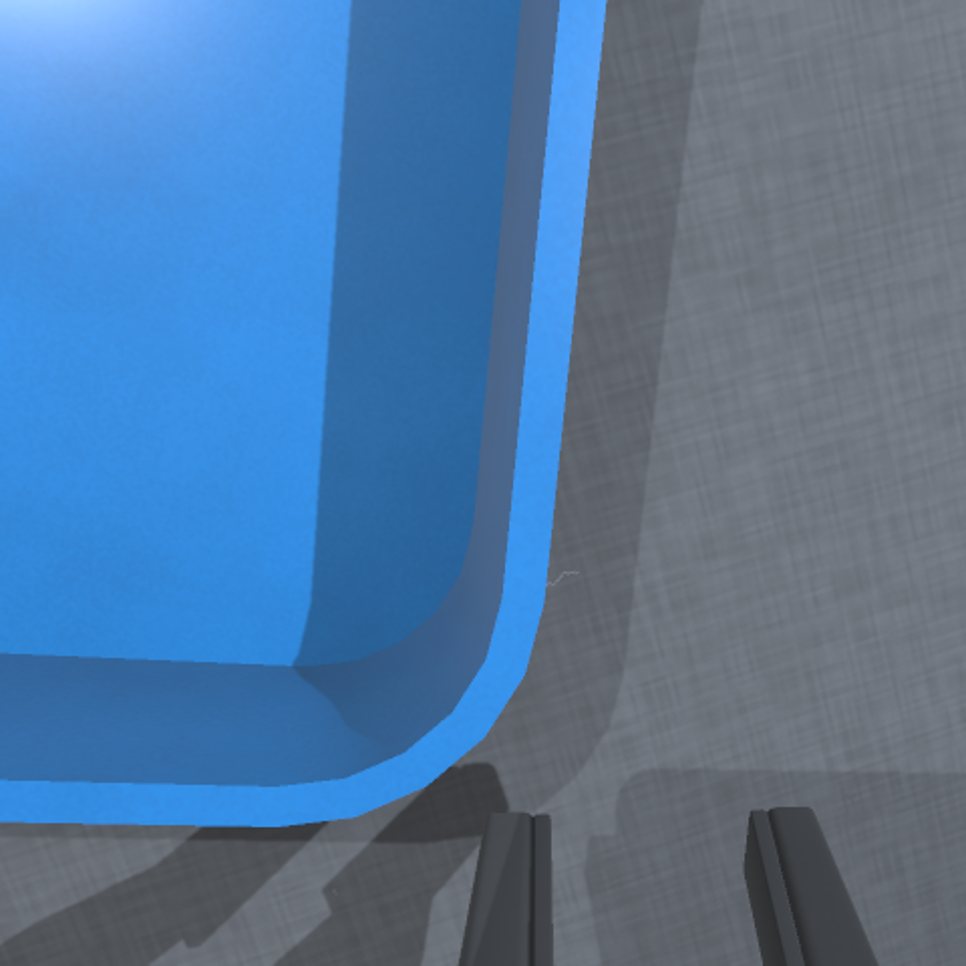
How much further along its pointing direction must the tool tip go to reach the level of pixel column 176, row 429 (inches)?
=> 1.9
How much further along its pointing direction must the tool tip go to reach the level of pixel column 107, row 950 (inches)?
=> 0.8
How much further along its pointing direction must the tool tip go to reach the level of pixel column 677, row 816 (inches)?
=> 1.5
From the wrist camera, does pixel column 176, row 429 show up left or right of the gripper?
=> left
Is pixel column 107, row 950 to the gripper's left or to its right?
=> left
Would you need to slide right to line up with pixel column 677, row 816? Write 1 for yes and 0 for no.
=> 1
